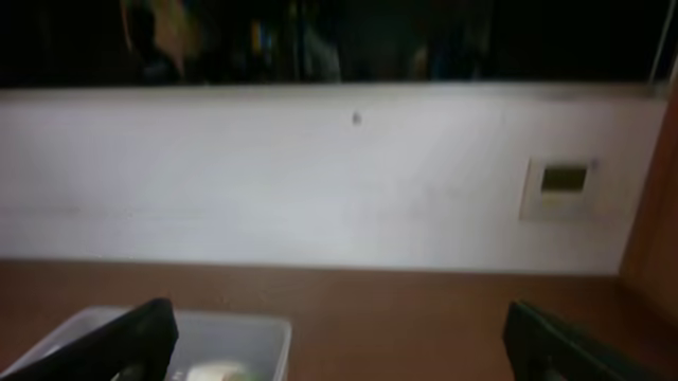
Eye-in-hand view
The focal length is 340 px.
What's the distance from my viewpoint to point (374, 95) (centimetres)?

Maybe 64.7 cm.

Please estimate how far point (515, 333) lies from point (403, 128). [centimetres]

60.2 cm

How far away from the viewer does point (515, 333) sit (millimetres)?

Point (515, 333) sits about 88 mm away.

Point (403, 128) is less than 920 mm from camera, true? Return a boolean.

True

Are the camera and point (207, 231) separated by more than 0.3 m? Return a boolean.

True

